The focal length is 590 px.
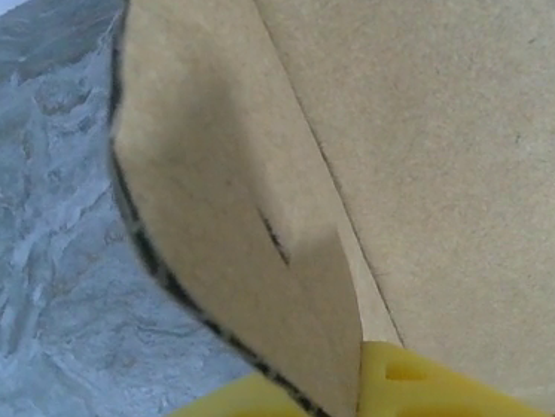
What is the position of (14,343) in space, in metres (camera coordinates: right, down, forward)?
(-0.153, 0.078, 0.366)

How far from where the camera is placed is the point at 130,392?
31.6cm

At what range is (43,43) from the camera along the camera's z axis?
443mm

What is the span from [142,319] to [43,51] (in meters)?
0.23

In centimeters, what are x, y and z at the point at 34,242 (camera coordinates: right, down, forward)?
(-15.0, 2.0, 38.4)

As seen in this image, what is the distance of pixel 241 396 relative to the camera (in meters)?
0.08

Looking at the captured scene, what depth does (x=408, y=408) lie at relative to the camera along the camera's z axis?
71 mm

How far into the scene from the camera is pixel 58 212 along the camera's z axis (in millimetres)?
381

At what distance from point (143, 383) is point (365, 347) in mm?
250

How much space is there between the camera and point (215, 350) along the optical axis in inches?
11.76

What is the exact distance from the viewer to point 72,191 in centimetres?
38.1

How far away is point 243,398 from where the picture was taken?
7.6 centimetres

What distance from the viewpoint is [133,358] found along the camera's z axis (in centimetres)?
32.2

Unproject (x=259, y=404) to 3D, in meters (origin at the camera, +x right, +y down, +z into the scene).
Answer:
(-0.002, 0.024, 0.074)

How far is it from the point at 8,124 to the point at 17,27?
0.287ft

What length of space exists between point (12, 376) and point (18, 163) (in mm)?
140

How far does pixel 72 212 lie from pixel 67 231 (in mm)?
12
